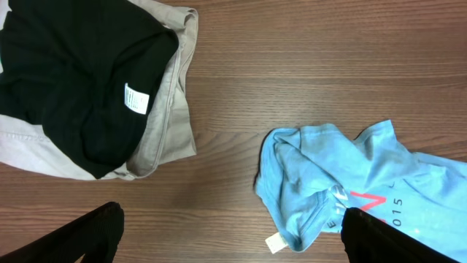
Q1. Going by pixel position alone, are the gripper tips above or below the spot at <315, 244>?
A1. above

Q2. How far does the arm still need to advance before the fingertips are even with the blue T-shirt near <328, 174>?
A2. approx. 0.214 m

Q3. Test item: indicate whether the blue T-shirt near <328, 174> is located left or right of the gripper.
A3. right

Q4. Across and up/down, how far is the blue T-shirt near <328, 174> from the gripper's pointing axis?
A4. right 0.138 m, down 0.136 m

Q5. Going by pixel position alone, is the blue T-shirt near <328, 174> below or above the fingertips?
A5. above

